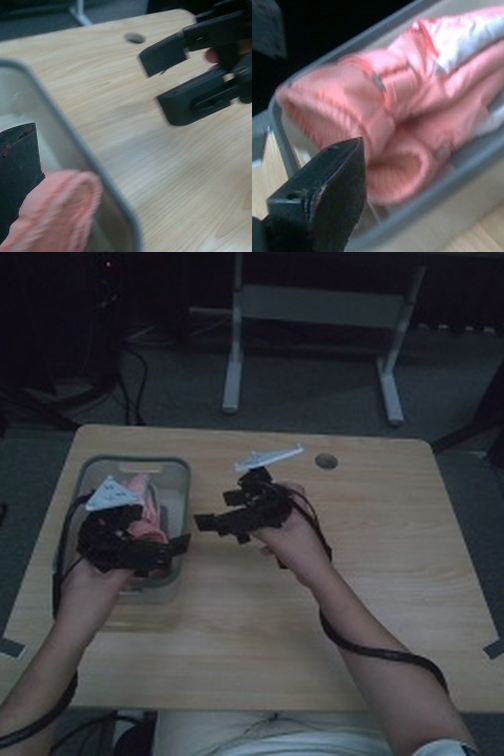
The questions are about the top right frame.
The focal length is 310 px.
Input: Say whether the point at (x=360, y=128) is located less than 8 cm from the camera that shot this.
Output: no
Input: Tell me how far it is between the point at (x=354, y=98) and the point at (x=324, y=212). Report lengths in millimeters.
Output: Just about 102 mm.
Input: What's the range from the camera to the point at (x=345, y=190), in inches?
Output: That's 3.3 in.
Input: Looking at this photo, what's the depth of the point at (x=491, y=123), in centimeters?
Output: Depth: 23.5 cm.
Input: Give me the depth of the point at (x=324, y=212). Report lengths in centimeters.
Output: Its depth is about 7.2 cm.
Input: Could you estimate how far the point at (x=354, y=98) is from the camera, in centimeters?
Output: 16.9 cm, roughly.
